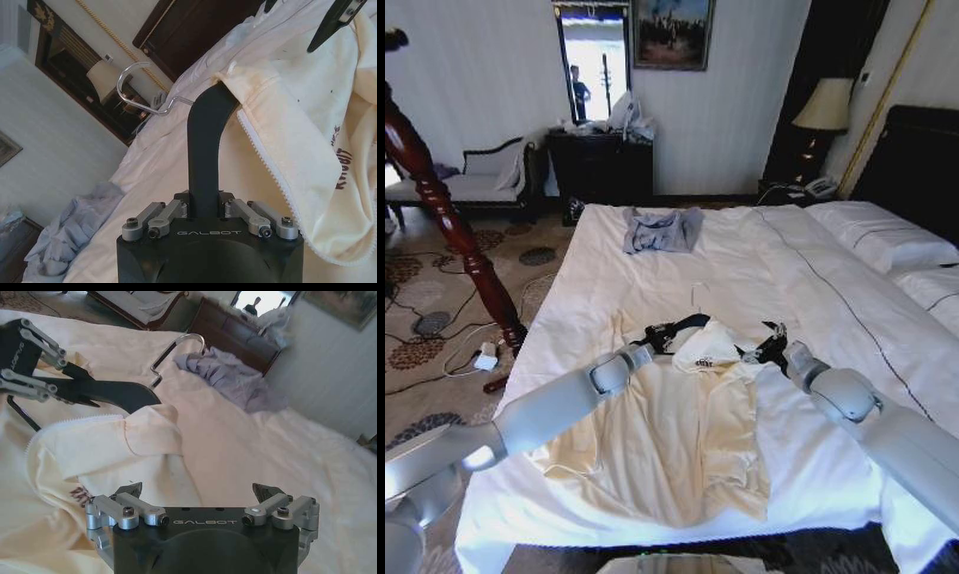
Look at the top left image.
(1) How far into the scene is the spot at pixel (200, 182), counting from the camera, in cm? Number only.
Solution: 20.3
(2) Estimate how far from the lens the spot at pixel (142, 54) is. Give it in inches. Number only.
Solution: 88.0
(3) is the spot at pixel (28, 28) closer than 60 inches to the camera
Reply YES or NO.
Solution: NO
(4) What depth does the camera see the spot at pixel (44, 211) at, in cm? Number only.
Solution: 280.8
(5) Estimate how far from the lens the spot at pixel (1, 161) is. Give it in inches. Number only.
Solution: 105.9
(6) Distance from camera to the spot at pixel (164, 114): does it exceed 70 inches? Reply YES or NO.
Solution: NO
